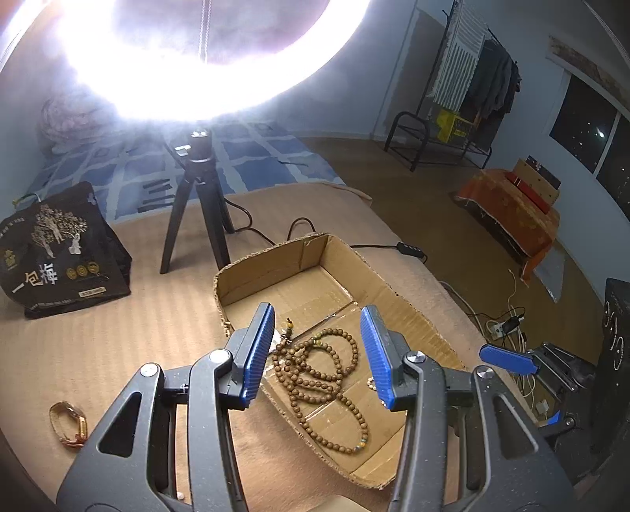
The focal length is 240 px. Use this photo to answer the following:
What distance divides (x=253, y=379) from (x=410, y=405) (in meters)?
0.055

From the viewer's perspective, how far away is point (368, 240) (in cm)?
43.6

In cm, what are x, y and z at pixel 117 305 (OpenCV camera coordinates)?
(-26.5, 7.5, 23.7)

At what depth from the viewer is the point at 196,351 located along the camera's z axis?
233 mm

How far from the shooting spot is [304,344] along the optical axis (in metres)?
0.261

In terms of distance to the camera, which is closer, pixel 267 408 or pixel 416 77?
pixel 267 408

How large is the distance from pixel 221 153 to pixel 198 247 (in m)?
0.371

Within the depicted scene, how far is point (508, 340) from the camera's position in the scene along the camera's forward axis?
0.702 m

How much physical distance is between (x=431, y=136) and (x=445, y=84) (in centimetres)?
45.3

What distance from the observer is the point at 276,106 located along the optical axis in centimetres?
142.1

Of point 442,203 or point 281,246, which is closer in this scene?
point 281,246

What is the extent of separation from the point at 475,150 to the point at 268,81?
2766 millimetres

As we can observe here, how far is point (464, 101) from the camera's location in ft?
5.248

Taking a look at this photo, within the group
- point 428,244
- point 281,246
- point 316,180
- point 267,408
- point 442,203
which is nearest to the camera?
point 267,408

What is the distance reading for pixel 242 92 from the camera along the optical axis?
0.167 metres

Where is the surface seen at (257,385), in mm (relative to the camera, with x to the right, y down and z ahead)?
(-21, 50, 77)

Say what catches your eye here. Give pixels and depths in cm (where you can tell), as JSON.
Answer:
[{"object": "black tripod", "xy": [212, 219], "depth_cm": 24.1}, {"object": "gold watch", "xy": [68, 427]}, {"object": "long brown wooden bead necklace", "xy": [323, 378]}, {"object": "open cardboard box", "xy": [275, 271], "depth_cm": 30.6}, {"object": "black printed bag", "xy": [59, 252]}]

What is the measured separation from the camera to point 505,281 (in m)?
0.981
